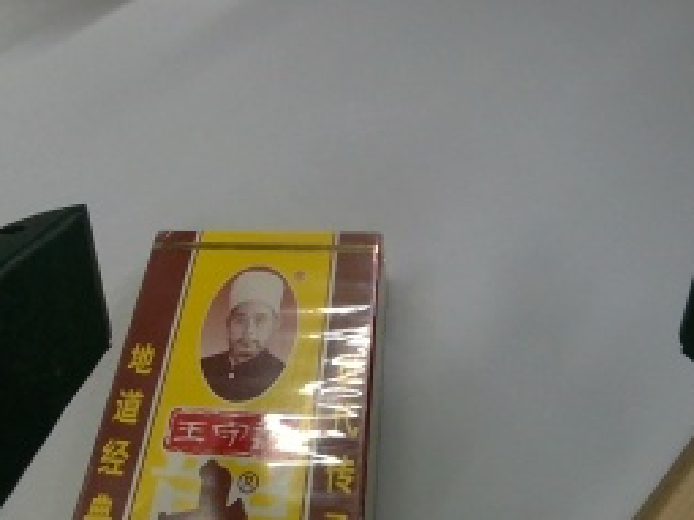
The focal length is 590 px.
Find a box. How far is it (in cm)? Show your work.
Pixel: (227, 475)
Edge pixels: (110, 399), (371, 404)
Span in pixels = sqrt((371 - 110)^2 + (404 - 399)^2) = 261 px
Physical span ≈ 5.7 cm
Distance = focal length * physical span / span in pixels = 590 * 5.7 / 261 = 12.9 cm
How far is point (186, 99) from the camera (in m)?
0.214
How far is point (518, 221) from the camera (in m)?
0.172
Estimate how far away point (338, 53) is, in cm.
21.9
